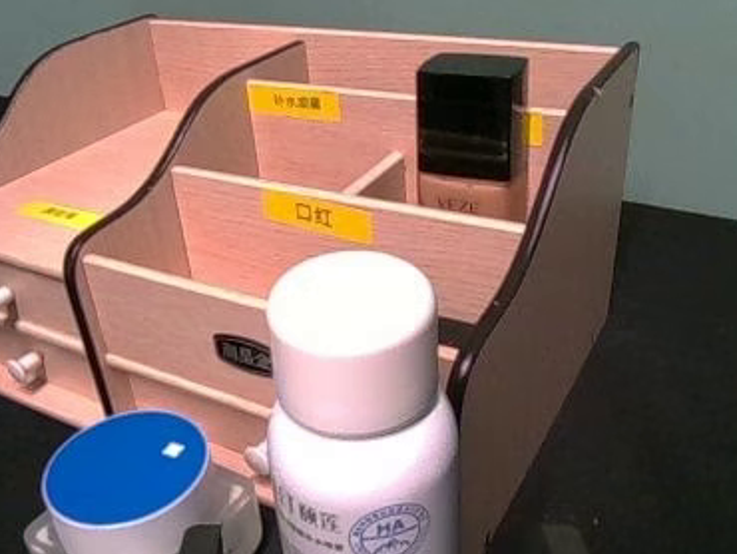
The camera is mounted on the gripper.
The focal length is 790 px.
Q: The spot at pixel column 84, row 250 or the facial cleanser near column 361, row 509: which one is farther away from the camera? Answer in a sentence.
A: The farther one is the spot at pixel column 84, row 250.
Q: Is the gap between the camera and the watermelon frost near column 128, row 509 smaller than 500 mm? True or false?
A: True
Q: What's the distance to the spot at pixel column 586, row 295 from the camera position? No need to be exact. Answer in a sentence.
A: The spot at pixel column 586, row 295 sits about 342 mm away.
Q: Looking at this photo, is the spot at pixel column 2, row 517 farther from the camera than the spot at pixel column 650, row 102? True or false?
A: False
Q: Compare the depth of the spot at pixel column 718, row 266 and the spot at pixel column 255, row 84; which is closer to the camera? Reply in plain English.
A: The spot at pixel column 255, row 84, by the look of it.
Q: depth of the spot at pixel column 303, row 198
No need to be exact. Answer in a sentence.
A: That's 305 mm.
